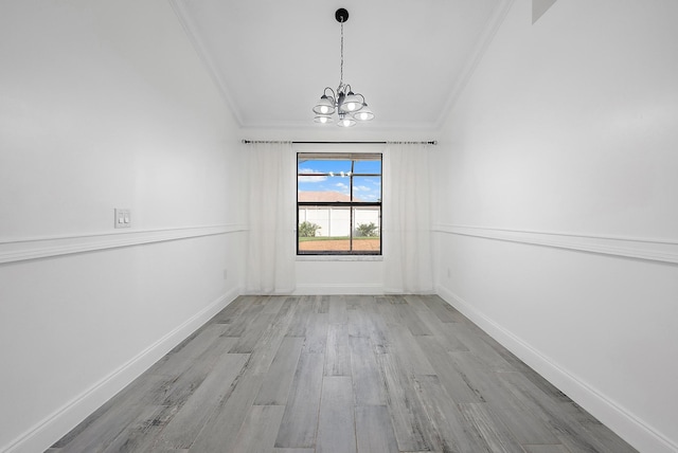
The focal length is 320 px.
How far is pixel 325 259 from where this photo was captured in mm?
4582

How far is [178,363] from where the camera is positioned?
7.82ft

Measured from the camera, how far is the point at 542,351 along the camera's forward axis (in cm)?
222

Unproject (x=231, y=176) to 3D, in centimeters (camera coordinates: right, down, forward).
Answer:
(-141, -66, 415)

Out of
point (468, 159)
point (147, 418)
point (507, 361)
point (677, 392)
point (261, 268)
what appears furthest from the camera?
point (261, 268)

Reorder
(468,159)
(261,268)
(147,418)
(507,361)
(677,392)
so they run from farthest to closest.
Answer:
(261,268) → (468,159) → (507,361) → (147,418) → (677,392)

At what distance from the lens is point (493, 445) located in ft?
4.94

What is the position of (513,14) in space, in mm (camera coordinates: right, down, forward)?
(1449, -1767, 2627)

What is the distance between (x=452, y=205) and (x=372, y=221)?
4.15 feet

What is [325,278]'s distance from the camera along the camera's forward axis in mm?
4590

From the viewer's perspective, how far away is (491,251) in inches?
119

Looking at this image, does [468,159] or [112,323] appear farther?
[468,159]

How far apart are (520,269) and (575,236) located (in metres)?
0.67

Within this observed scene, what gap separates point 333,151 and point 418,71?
1.59m

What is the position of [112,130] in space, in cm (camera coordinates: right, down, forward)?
(-141, -60, 197)

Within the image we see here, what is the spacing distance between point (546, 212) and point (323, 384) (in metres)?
1.93

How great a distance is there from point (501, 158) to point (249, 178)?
3157 millimetres

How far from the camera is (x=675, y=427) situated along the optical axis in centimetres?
135

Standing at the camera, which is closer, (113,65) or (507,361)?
(113,65)

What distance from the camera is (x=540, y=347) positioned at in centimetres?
224

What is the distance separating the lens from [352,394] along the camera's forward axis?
6.42 feet

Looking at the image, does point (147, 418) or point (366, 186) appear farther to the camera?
point (366, 186)

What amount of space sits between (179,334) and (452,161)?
3.55 metres
